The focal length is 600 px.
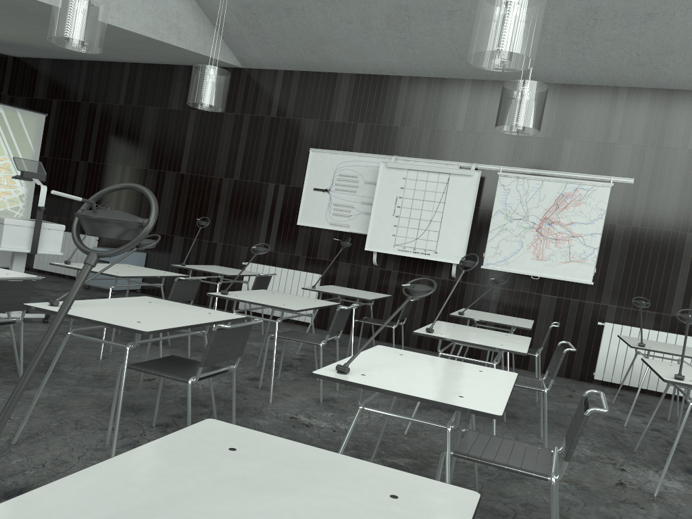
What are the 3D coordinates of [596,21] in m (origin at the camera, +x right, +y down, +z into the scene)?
(2.40, -2.28, 5.74)

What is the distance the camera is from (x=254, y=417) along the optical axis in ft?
12.1

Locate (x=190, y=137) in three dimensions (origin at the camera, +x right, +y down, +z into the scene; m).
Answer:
(-2.16, -1.69, 8.30)

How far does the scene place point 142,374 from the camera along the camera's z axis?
3530mm

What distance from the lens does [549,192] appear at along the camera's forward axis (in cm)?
659

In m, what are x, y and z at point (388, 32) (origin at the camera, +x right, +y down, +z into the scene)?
(0.48, -2.52, 6.65)

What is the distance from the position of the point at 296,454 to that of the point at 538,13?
9.04 feet

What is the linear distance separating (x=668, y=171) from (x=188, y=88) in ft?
20.2

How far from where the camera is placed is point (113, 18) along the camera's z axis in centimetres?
582

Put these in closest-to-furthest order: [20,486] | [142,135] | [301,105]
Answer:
[20,486], [301,105], [142,135]

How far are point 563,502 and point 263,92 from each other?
6413 mm

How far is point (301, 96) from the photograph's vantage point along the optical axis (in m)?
7.80

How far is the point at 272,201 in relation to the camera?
7848mm

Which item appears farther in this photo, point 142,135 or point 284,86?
point 142,135

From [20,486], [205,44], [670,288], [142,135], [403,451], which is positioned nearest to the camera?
[20,486]

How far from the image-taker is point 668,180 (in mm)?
6355

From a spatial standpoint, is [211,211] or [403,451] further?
[211,211]

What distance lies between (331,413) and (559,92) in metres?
4.74

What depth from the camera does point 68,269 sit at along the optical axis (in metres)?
8.79

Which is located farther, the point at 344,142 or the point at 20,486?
the point at 344,142

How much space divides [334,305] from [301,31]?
3851 mm

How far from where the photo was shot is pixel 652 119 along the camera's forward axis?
6439mm

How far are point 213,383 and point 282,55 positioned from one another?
15.7ft
